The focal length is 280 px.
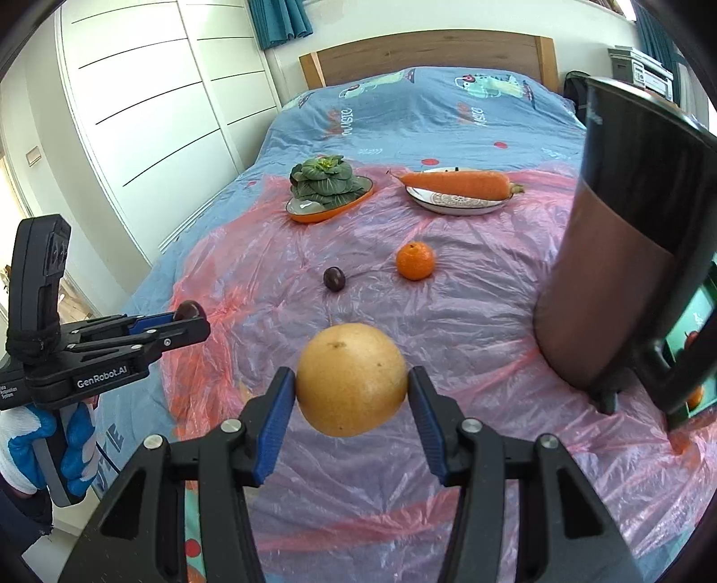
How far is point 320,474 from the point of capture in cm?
18.4

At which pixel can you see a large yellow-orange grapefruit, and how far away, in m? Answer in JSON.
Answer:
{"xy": [352, 379], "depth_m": 0.102}

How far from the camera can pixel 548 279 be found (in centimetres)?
21.9

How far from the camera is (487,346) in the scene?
22.5 cm

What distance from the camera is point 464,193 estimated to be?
386mm

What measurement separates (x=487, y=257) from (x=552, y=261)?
0.277ft

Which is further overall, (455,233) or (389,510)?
(455,233)

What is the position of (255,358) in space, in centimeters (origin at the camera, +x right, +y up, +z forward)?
(-10.2, -6.2, 28.1)

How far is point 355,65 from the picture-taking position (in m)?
1.191

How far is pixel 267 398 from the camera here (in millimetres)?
93

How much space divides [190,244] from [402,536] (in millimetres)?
653

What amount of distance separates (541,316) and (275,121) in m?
1.336

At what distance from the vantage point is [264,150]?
1.053 meters

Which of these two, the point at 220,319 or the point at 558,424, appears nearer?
the point at 558,424

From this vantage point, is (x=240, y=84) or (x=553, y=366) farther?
(x=240, y=84)

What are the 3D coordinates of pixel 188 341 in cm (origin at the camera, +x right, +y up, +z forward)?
(-11.6, -2.9, 17.3)

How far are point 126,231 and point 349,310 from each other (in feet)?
3.196

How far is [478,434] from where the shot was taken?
0.069m
